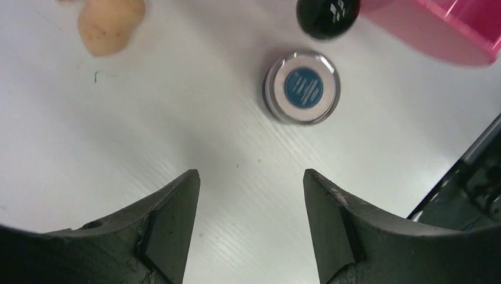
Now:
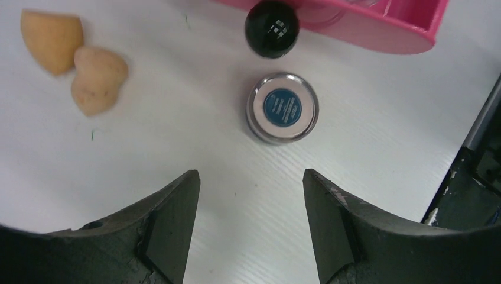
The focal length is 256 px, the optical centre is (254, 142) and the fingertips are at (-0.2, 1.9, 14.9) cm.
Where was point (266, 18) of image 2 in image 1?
out of view
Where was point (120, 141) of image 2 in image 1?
[125, 89]
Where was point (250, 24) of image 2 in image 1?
[307, 0]
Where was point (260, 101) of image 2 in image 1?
[282, 76]
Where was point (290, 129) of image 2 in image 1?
[306, 112]
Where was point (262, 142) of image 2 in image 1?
[274, 119]
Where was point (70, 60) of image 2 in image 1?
out of view
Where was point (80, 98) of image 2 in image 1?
[87, 34]
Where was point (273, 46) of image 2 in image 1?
[325, 28]
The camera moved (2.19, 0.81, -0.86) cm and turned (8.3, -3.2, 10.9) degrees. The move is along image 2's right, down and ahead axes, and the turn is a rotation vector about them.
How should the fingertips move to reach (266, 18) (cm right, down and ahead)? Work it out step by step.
Same point in image 1: out of view, so can't triangulate
Depth by eye ≈ 13.1 cm
Right of the camera = (x - centre x) · depth / focal length = (266 - 254) · 13.1 / 256 = 0.6 cm
Down from the camera = (y - centre y) · depth / focal length = (18 - 142) · 13.1 / 256 = -6.3 cm
Offset = (right, down, depth) - fingertips = (0.6, -6.3, 13.1) - (-0.2, 1.9, 14.9) = (0.8, -8.2, -1.8) cm
Between the fingers? no
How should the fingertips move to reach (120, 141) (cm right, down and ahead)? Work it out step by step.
Same point in image 1: (125, 89)
Lens distortion: small
Corrected for the turn = (125, 89) rotated by (-8.3, 3.2, -10.9) degrees = (140, 150)
Disparity in x = 140 - 120 = 20 px
Pixels from centre = 140 - 254 = -114 px
Depth = (focal length · move right - pixels from centre · move ahead) / disparity = (256 · 2.19 - (-114) · (-0.86)) / 20 = (560.64 - 98.04) / 20 = 462.6 / 20 = 23.1 cm
Right of the camera ≈ -12.2 cm
Down from the camera ≈ -0.2 cm
Offset = (right, down, depth) - fingertips = (-12.2, -0.2, 23.1) - (-0.2, 1.9, 14.9) = (-12.0, -2.1, 8.2) cm
Between the fingers? no
